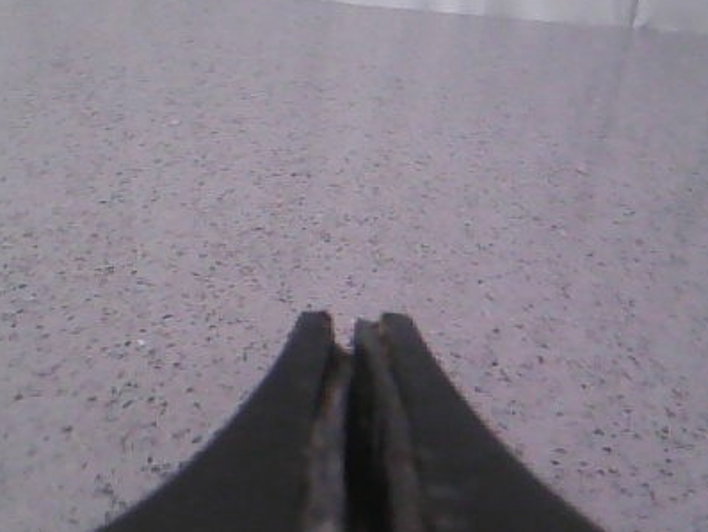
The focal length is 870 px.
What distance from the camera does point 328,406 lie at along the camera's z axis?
98 mm

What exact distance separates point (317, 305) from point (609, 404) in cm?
10.7

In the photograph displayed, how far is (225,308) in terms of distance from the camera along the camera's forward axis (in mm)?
303

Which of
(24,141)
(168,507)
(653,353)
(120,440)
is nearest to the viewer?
(168,507)

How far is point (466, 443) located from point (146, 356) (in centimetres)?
20.5

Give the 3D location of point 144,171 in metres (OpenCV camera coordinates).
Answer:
(-0.095, -0.043, 0.396)

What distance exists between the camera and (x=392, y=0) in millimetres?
730

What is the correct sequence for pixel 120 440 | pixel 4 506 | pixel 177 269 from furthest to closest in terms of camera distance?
pixel 177 269, pixel 120 440, pixel 4 506

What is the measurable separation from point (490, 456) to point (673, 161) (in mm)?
414

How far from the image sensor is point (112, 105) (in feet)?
1.526

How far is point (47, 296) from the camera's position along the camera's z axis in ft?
0.988

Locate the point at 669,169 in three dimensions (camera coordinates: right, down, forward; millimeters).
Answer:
(163, -50, 447)

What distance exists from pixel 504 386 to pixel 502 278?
0.224 feet

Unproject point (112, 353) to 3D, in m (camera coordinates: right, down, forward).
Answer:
(-0.075, 0.027, 0.277)

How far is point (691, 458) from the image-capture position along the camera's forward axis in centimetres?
25.7

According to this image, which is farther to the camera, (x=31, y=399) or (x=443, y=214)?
(x=443, y=214)

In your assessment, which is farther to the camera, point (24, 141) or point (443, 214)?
point (24, 141)

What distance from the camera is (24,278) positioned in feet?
1.017

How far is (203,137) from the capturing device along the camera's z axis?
1.428 ft

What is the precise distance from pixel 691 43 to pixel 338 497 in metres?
0.700

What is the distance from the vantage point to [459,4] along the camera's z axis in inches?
28.78

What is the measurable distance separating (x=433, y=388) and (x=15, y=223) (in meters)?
0.285

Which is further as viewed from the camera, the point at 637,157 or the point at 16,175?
the point at 637,157
